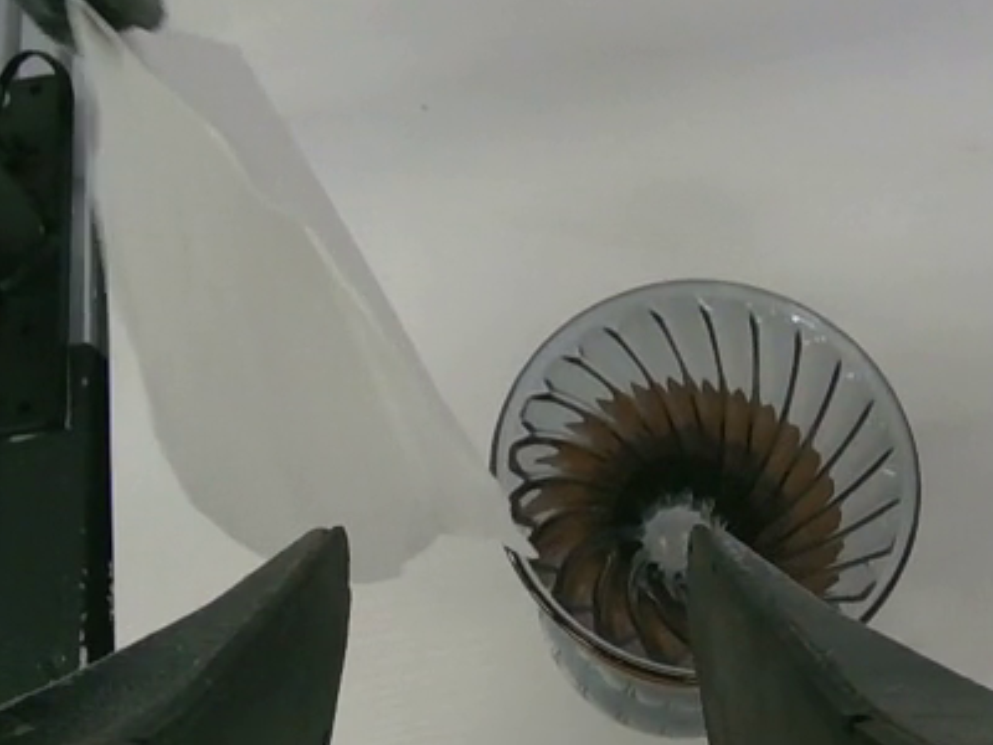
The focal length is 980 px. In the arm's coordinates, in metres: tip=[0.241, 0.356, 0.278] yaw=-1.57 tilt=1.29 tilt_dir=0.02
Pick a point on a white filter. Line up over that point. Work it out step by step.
White filter: at (299, 408)
Going straight down, the gripper lands at: (549, 735)
Error right in the picture ≈ -0.031 m
Error up in the picture ≈ 0.017 m
Picture right, in the arm's axes = (cos(yaw), sin(yaw)) = (cos(-1.57), sin(-1.57)) = (0.001, -1.000)
Picture up, in the arm's axes = (-sin(yaw), cos(yaw)) = (1.000, 0.001)
Move = error right × picture right + error up × picture up = -0.031 × (0.001, -1.000) + 0.017 × (1.000, 0.001) = (0.017, 0.031) m
New position = tip + move = (0.241, 0.356) + (0.017, 0.031) = (0.258, 0.387) m
Length of the move = √(0.017² + 0.031²) = 0.035 m
Lined up before the move (within 0.02 m)? 0.035 ≥ 0.02, so no
